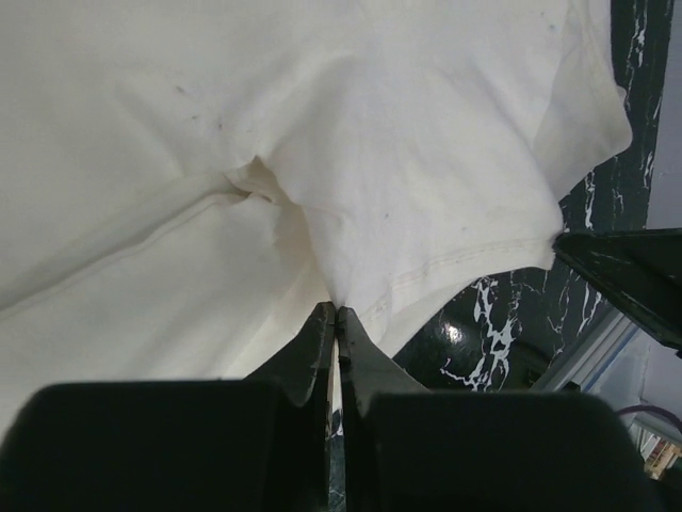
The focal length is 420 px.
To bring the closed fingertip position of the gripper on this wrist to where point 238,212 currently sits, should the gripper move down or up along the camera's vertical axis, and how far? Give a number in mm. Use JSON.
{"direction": "up", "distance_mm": 36}

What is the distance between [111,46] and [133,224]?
0.170 ft

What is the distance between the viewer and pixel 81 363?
0.137 meters

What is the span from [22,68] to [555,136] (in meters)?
0.270

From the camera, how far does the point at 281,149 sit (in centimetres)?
14.9

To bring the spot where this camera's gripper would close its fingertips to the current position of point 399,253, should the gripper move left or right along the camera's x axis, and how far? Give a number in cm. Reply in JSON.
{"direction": "right", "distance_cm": 2.8}

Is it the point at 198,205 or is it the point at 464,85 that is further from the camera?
the point at 464,85

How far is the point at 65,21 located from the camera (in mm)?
107

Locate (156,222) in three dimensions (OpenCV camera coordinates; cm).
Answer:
(-6.2, -1.3, 13.8)

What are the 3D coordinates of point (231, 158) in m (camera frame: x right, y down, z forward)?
(-0.038, -0.035, 0.144)

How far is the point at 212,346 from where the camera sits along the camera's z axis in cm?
16.4

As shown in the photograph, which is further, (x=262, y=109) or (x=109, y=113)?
(x=262, y=109)

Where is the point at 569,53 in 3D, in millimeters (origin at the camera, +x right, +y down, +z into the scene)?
(134, -121, 242)

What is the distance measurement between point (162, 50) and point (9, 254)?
0.073 metres

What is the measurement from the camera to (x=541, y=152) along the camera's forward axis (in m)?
0.259

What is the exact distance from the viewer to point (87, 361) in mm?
138

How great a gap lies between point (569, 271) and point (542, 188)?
0.157m

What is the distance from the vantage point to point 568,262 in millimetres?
242

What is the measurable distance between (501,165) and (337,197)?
4.23 inches

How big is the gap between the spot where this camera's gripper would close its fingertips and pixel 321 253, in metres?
0.023

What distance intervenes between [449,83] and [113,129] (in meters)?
0.141

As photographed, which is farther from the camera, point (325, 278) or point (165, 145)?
point (325, 278)

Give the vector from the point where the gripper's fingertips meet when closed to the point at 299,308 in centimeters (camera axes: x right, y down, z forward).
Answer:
(-1.7, 0.2, 3.5)

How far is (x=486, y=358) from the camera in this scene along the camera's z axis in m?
0.316

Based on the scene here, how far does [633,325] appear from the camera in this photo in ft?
1.694

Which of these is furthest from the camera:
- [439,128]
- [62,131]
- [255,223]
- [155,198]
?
[439,128]

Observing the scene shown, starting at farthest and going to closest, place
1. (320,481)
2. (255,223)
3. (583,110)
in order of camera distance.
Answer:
(583,110), (255,223), (320,481)
